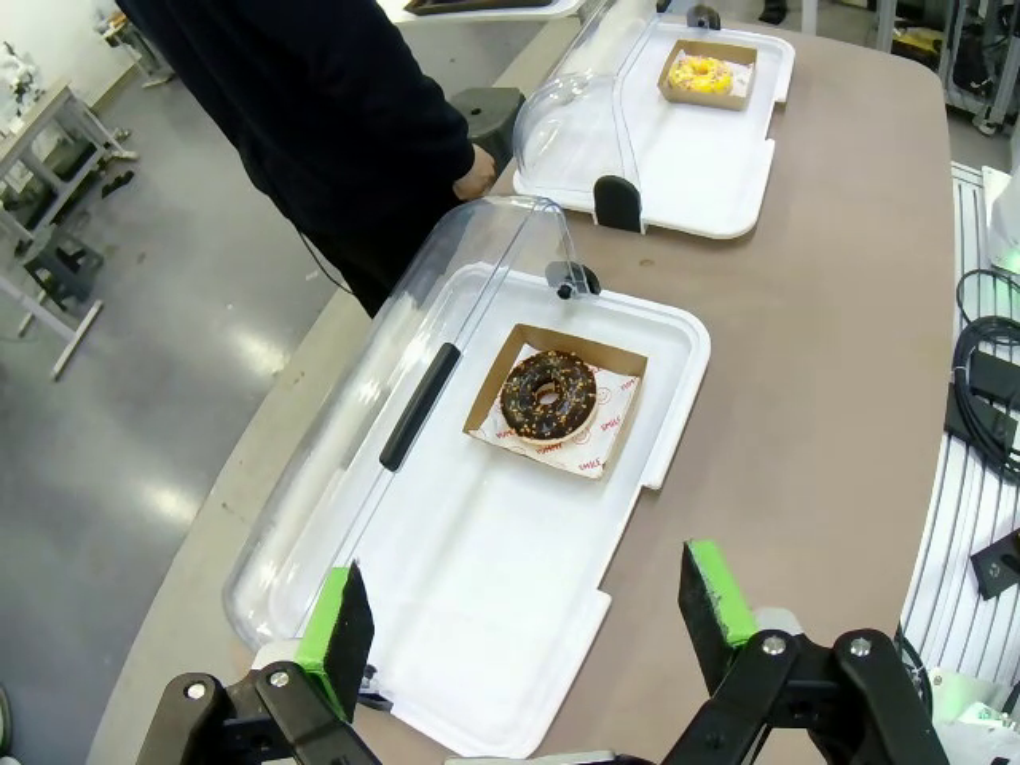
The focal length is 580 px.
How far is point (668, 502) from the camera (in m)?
0.497
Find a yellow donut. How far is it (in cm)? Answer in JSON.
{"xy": [695, 72], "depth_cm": 70.7}
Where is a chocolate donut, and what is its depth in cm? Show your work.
Position in the image: (550, 373)
Edge pixels: (509, 423), (588, 370)
Span in pixels = √((588 − 509)² + (423 − 370)²) = 95 px
Actual span ≈ 9.0 cm
Depth = focal length × actual span / span in pixels = 580 × 9.0 / 95 = 54.9 cm
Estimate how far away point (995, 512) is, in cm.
51.1
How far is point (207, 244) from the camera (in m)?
2.433
